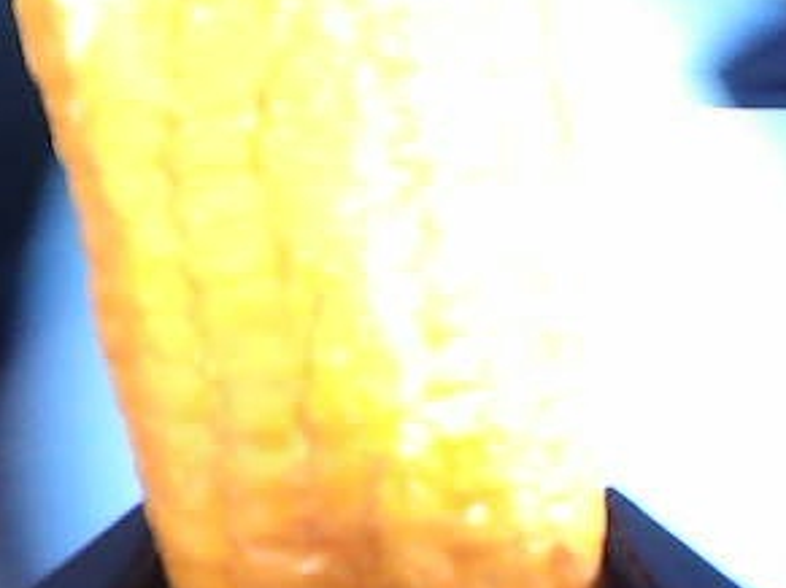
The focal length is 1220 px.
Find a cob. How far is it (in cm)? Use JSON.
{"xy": [311, 257], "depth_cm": 8.5}
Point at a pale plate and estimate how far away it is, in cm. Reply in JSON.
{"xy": [749, 338], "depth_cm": 31.9}
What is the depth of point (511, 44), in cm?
9.2
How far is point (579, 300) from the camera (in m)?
0.097
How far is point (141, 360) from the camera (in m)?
0.091
